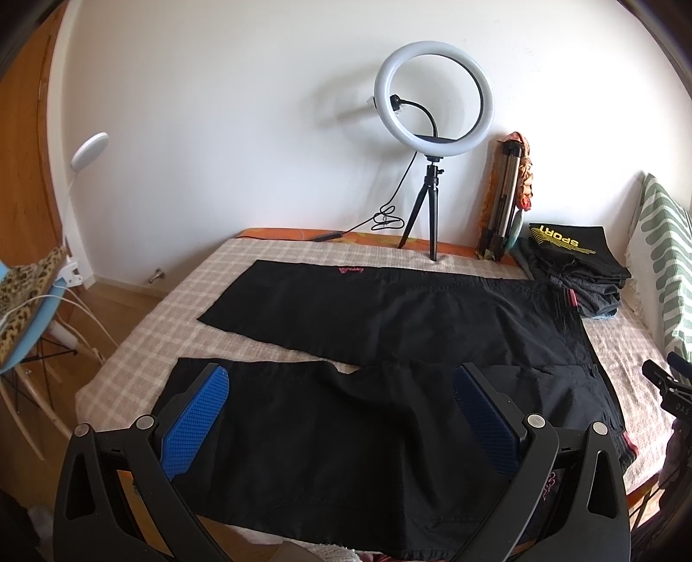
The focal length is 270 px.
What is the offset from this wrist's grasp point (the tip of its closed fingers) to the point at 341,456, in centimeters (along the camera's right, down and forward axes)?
(0.0, 13.3, 9.3)

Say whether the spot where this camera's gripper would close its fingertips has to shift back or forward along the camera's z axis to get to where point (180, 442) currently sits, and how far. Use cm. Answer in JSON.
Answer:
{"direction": "back", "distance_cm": 6.8}

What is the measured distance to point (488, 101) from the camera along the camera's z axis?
38.5 cm

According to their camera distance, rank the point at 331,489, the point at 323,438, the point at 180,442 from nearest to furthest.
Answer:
the point at 180,442
the point at 331,489
the point at 323,438

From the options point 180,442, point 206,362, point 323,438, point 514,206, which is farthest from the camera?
point 514,206

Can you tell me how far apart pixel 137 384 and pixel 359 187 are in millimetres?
633

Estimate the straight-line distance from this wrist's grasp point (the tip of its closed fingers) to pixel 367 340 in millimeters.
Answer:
238

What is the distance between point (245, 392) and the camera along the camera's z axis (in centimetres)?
28.6

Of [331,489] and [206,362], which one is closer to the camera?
[331,489]

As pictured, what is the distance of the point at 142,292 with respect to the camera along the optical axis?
1.078 meters

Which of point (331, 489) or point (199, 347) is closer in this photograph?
point (331, 489)

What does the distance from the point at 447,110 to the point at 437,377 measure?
563 millimetres

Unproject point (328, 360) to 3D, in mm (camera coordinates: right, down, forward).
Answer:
(-17, 97, 336)

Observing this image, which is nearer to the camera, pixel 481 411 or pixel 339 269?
pixel 481 411

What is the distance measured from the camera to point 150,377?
0.955 ft

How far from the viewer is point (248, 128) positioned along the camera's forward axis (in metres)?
0.601

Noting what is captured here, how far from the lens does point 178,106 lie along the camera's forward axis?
1.882ft

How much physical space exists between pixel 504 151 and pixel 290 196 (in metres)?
0.570

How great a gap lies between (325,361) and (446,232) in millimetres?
507

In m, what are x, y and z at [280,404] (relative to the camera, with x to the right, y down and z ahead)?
(-0.068, 0.134, 0.274)

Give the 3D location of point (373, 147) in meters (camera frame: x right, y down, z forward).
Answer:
(0.077, -0.336, 0.580)

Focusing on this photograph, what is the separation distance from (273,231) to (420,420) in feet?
2.092

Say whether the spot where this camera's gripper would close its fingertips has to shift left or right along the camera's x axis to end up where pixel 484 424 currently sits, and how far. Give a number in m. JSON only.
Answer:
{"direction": "right", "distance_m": 0.050}

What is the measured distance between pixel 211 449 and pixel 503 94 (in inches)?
33.30

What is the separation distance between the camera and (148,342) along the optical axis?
0.349 m

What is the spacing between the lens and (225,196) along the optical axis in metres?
0.729

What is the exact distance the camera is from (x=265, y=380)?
30.2 centimetres
